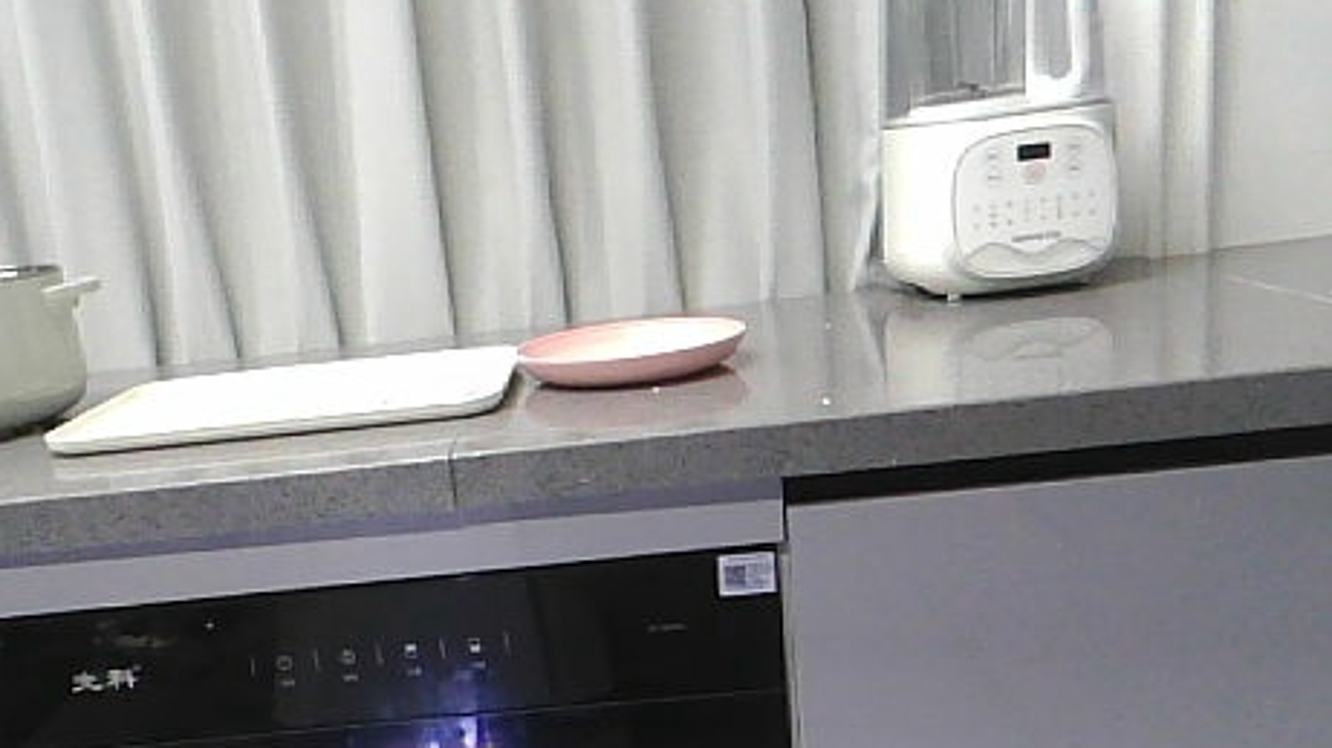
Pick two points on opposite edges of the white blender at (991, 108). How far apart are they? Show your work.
Physical size ≈ 23.3 cm
Opposite edges: (885, 108), (1110, 108)
Size in pixels = 1110 − 885 = 225 px
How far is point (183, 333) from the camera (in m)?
1.630
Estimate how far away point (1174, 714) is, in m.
1.024
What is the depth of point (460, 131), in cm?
156.1
